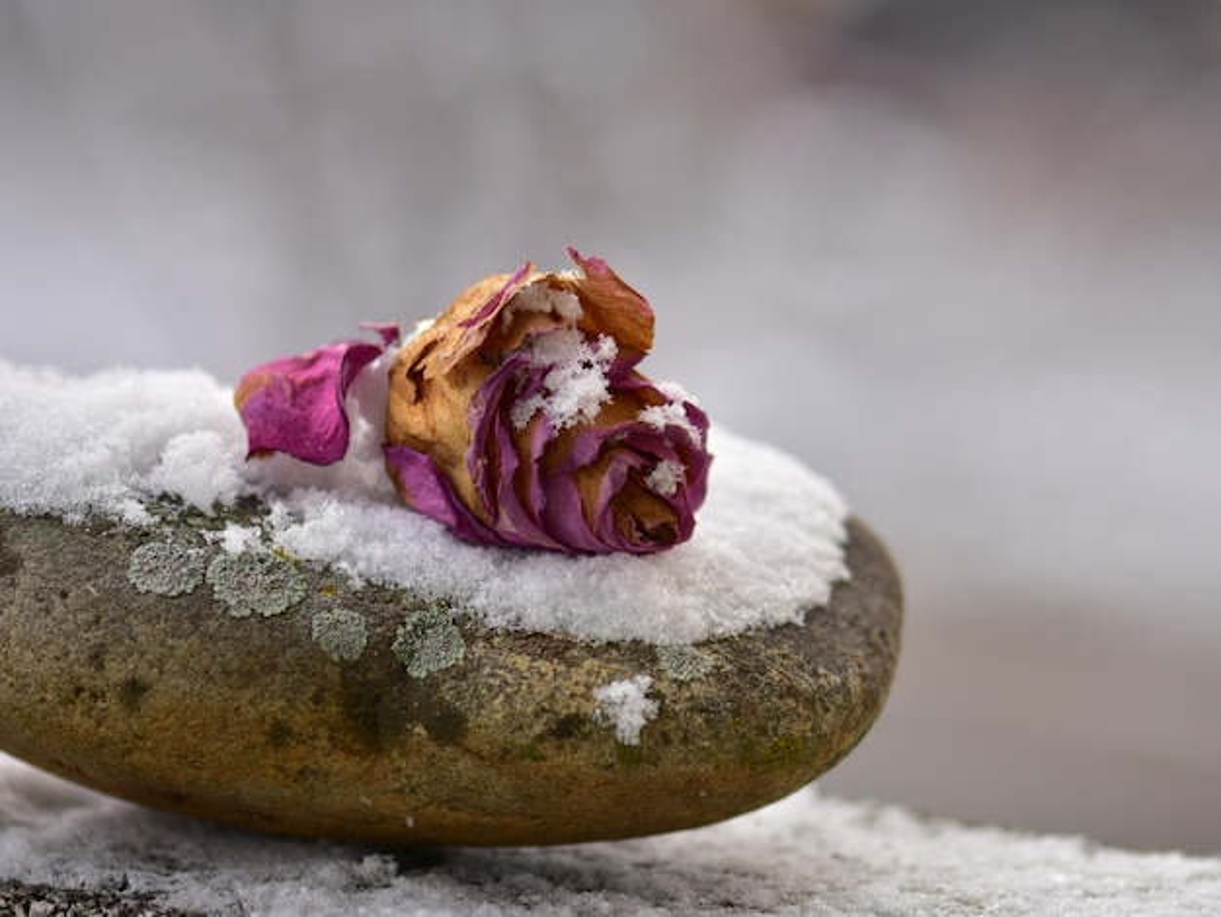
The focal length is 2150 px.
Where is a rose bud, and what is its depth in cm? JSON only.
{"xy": [512, 414], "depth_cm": 26.9}
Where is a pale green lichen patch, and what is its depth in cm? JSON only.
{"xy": [256, 584], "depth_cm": 26.1}
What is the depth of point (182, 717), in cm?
25.6
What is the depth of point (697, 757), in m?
0.256
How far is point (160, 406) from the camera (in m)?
0.288
